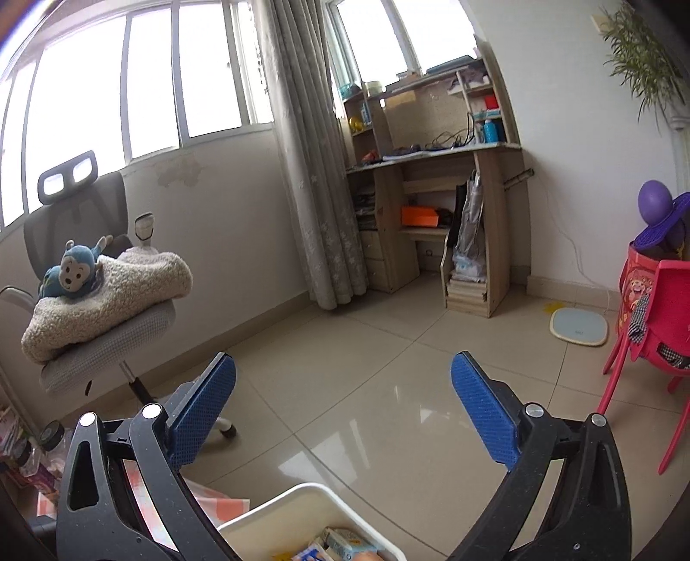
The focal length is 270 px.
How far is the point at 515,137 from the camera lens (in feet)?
2.852

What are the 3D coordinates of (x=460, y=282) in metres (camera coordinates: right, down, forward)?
(0.513, 0.000, 1.108)

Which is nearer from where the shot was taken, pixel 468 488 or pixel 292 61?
pixel 468 488

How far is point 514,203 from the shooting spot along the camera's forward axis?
1.042 metres

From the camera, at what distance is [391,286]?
4.886 ft

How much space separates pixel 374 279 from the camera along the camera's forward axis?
152.8cm

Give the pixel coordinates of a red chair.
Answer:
(660,328)

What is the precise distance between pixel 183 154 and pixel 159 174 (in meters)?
0.154

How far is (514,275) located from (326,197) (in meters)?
1.044

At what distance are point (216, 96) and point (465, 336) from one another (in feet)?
5.626

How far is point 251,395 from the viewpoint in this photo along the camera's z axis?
92.6 centimetres

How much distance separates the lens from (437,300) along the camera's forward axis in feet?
4.265

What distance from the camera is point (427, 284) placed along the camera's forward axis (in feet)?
4.940

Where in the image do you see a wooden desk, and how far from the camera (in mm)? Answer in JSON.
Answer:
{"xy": [431, 207], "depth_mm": 1342}

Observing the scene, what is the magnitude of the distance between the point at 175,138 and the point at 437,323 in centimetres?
156.3

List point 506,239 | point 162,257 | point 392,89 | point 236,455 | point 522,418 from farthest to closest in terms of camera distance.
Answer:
point 392,89, point 506,239, point 236,455, point 162,257, point 522,418

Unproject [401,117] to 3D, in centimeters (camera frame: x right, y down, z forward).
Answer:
(34.3, -99.9, 136.7)

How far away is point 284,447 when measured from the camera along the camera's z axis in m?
0.674

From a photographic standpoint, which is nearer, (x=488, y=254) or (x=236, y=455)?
(x=236, y=455)
